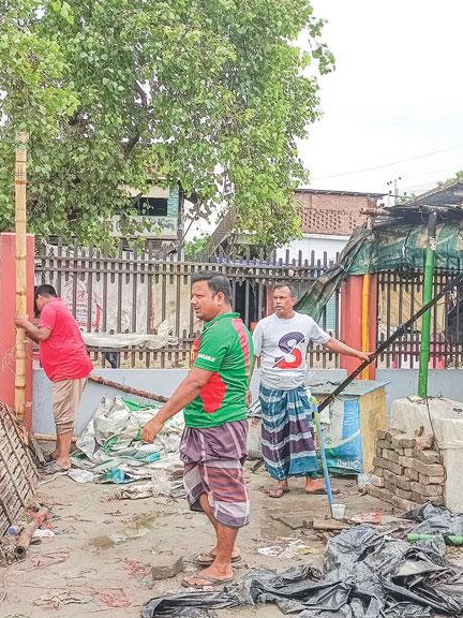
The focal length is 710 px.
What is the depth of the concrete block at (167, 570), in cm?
451.6
